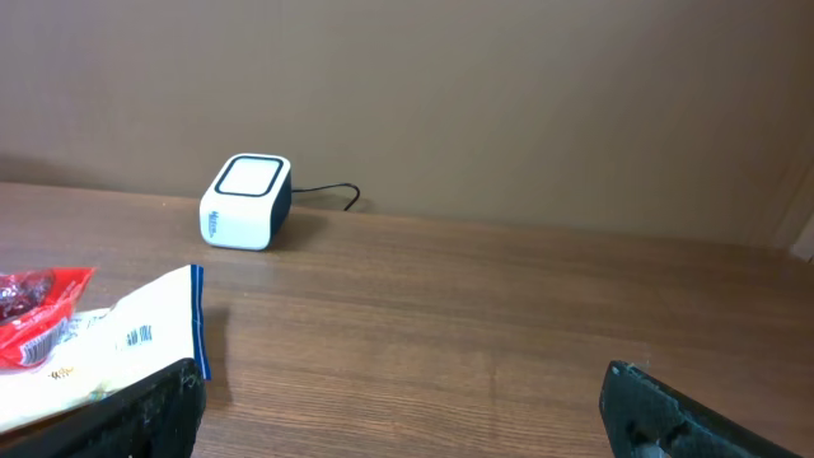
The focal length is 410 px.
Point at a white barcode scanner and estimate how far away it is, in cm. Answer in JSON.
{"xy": [247, 197], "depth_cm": 50.0}
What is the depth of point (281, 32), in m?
0.546
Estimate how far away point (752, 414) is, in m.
0.327
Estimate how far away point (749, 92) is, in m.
0.524
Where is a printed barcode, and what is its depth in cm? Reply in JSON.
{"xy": [38, 345], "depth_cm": 28.0}
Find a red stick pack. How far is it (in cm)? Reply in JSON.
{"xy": [41, 293], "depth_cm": 31.4}
